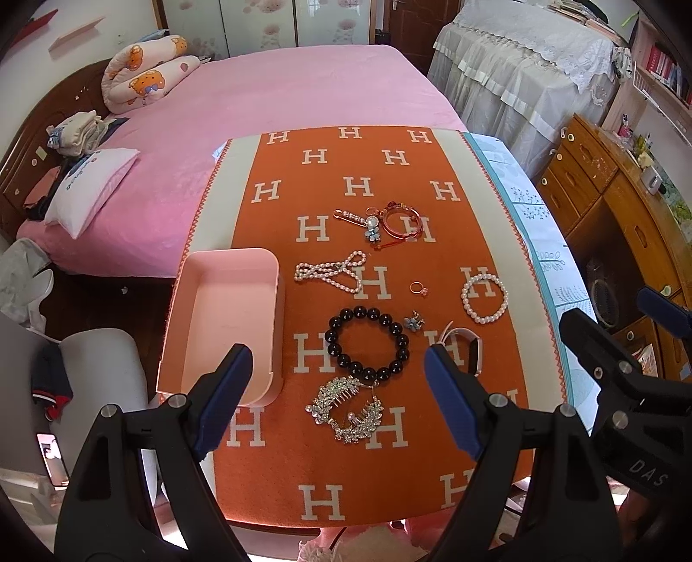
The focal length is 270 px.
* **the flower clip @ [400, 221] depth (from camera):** 38.5 cm
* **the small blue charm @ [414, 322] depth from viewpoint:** 29.3 cm
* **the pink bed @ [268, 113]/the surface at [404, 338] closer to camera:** the surface at [404, 338]
